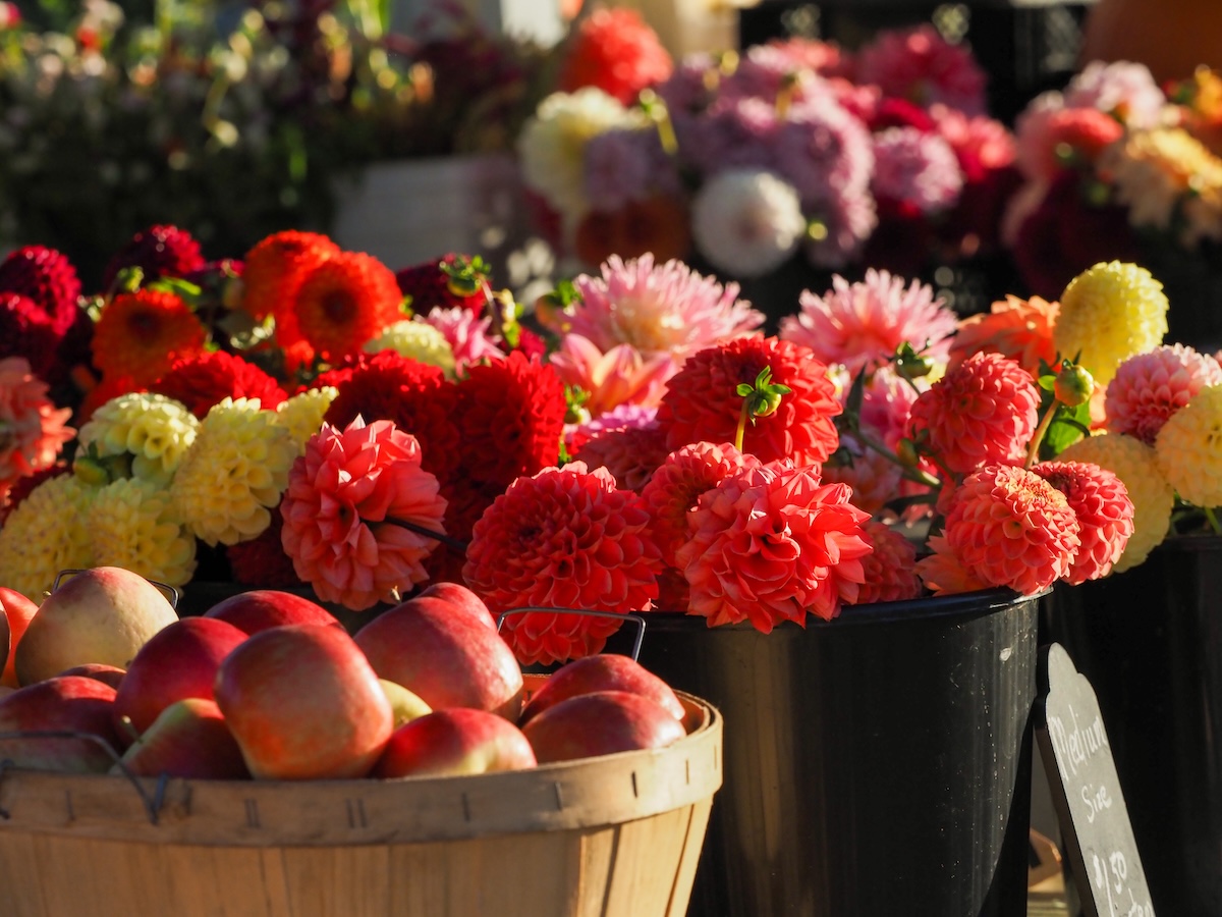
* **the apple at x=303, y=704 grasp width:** 8 centimeters
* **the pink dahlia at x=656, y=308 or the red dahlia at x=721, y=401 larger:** The pink dahlia
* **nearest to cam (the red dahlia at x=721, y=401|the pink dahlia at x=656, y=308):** The red dahlia
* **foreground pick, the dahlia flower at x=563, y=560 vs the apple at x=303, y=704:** The apple
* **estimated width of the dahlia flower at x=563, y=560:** 10 centimeters
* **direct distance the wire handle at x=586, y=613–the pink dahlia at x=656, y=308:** 42 centimeters
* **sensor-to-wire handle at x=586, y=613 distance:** 127 centimeters
